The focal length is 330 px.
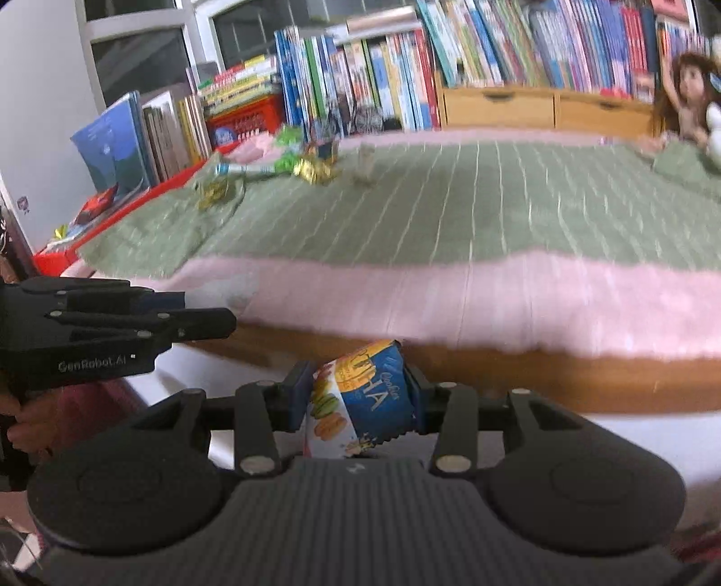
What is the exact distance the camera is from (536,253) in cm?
21.9

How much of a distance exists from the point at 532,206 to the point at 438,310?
0.531ft

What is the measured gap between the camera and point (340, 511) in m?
0.045

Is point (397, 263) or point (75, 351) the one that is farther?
point (397, 263)

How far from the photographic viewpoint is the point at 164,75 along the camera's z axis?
0.756 metres

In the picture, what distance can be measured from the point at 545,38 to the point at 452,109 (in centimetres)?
26.5

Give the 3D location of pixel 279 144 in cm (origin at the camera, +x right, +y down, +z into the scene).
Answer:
(-12.4, -23.0, 49.9)

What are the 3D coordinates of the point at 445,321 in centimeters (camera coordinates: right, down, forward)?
(5.2, 2.0, 19.0)

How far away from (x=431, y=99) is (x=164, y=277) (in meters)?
0.601

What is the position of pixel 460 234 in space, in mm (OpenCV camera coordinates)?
(84, -42, 260)

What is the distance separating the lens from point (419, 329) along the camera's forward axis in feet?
0.624

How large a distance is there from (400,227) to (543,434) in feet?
0.800

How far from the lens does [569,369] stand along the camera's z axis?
14.9cm

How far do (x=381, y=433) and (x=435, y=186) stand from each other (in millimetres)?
301

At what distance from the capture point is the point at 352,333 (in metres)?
0.201

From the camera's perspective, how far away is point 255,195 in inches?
17.75

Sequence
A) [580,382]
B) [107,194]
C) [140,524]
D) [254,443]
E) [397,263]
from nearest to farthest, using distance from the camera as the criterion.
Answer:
[140,524]
[254,443]
[580,382]
[397,263]
[107,194]

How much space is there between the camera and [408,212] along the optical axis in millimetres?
310

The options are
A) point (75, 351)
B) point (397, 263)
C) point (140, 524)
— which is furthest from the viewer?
point (397, 263)

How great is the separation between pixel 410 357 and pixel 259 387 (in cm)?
11.1

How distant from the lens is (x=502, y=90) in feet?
1.775

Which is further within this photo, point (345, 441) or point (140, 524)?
point (345, 441)

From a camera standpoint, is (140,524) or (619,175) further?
(619,175)
